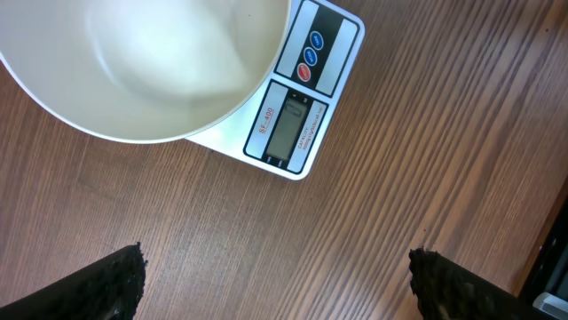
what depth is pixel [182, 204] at Roughly 0.272 metres.
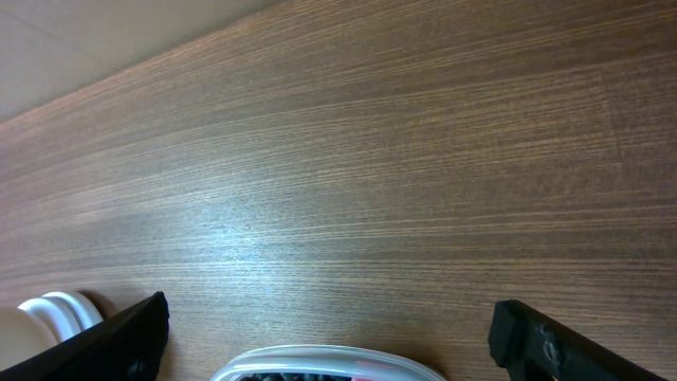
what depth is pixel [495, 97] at Roughly 0.231 metres.
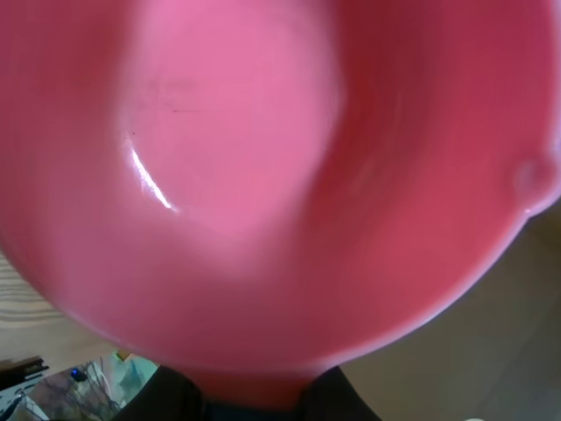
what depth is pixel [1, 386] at Roughly 0.432 metres.
